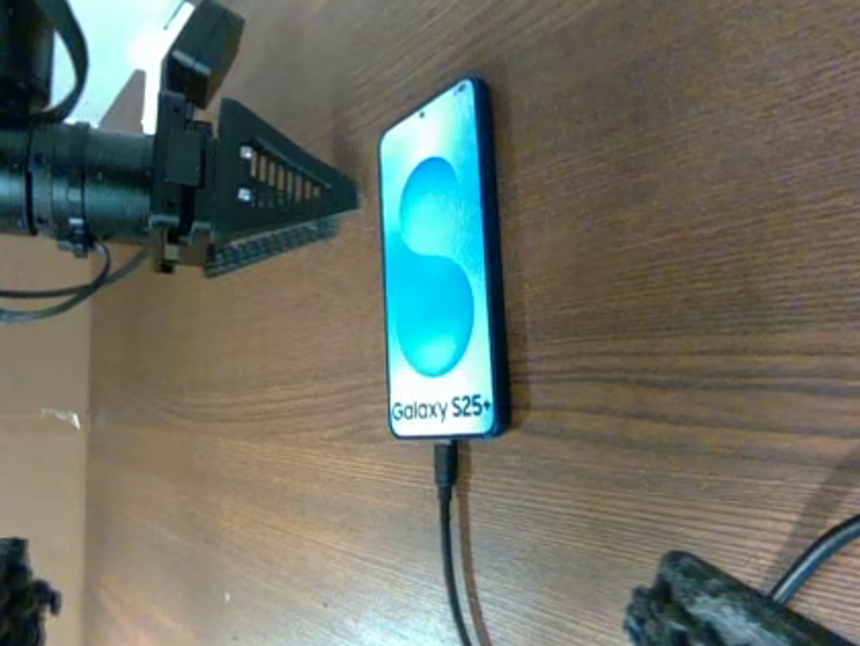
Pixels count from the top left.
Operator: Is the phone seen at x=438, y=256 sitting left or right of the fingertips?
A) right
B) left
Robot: A) right
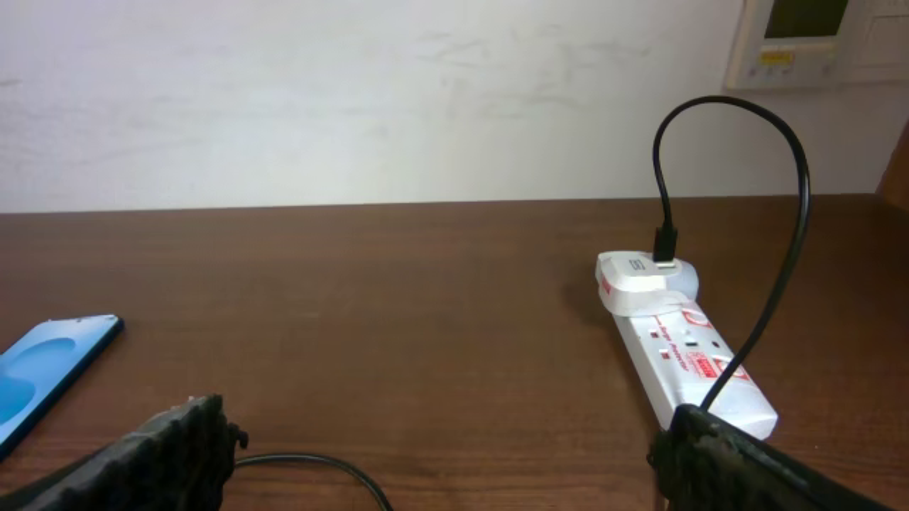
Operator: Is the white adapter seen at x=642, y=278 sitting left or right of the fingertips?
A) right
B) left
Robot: A) right
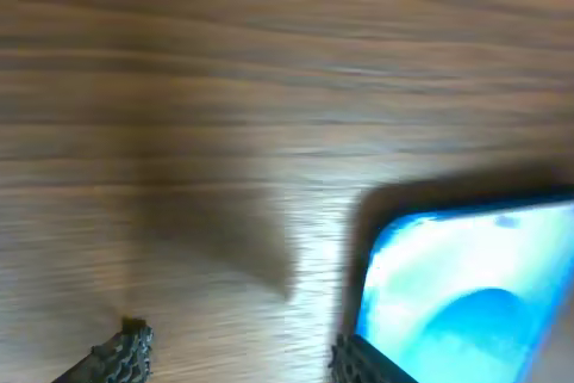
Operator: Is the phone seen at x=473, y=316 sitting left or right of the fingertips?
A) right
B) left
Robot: A) right
